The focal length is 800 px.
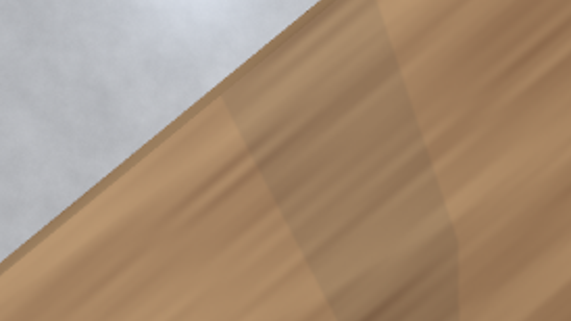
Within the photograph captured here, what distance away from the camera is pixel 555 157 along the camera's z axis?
125 mm

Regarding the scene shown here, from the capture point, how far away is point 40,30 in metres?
0.991

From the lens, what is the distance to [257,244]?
0.133 m

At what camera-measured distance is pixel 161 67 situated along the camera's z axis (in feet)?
3.193

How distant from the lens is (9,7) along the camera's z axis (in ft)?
3.263

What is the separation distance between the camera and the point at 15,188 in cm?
101.0
